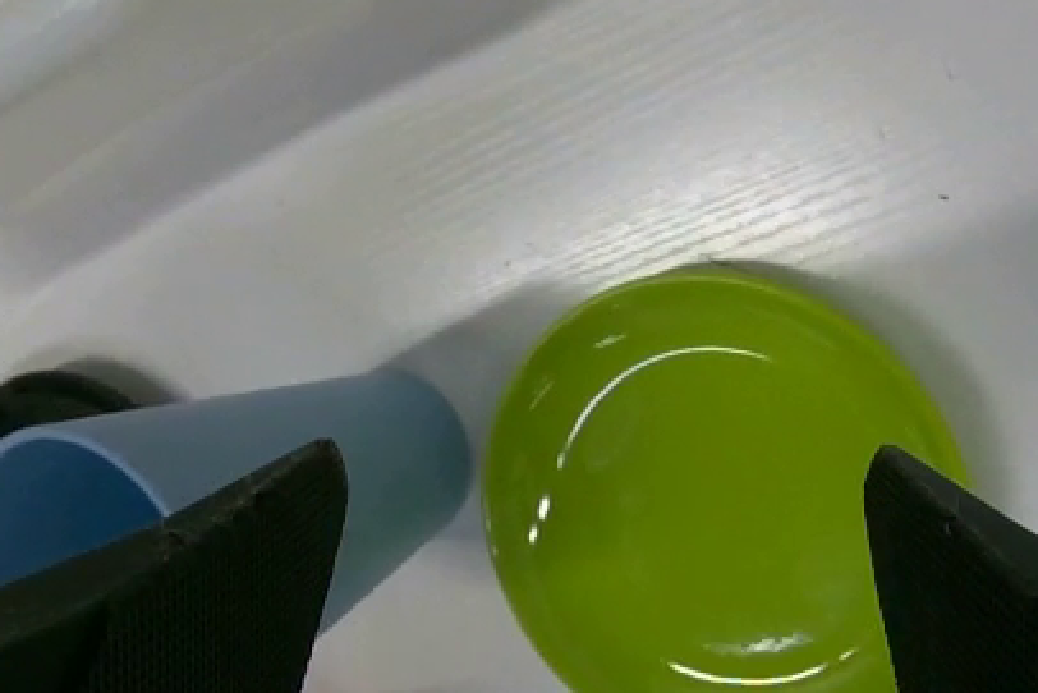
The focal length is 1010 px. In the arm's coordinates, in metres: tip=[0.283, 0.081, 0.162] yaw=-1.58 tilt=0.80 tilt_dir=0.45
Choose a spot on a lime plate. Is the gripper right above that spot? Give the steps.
Lime plate: at (689, 433)
Spot straight below the gripper: (832, 330)
Gap right in the image: about -0.044 m
Gap up in the image: about -0.035 m
Image right, in the arm's axes = (cos(yaw), sin(yaw)) = (cos(-1.58), sin(-1.58)) = (-0.009, -1.000)
Image up, in the arm's axes = (-sin(yaw), cos(yaw)) = (1.000, -0.009)
Move = gap right * image right + gap up * image up = -0.044 * (-0.009, -1.000) + (-0.035) * (1.000, -0.009) = (-0.035, 0.044) m
Goal = tip + move = (0.283, 0.081) + (-0.035, 0.044) = (0.248, 0.125) m
Distance to move = sqrt((-0.035)^2 + 0.044^2) = 0.056 m
Lined up (within 0.02 m)? 0.056 >= 0.02, so no
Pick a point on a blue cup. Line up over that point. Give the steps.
Blue cup: at (65, 487)
Spot straight below the gripper: (832, 330)
Gap right in the image: about -0.181 m
Gap up in the image: about -0.040 m
Image right, in the arm's axes = (cos(yaw), sin(yaw)) = (cos(-1.58), sin(-1.58)) = (-0.009, -1.000)
Image up, in the arm's axes = (-sin(yaw), cos(yaw)) = (1.000, -0.009)
Move = gap right * image right + gap up * image up = -0.181 * (-0.009, -1.000) + (-0.040) * (1.000, -0.009) = (-0.038, 0.181) m
Goal = tip + move = (0.283, 0.081) + (-0.038, 0.181) = (0.245, 0.262) m
Distance to move = sqrt((-0.038)^2 + 0.181^2) = 0.185 m
Lined up before the move (within 0.02 m)? 0.185 >= 0.02, so no
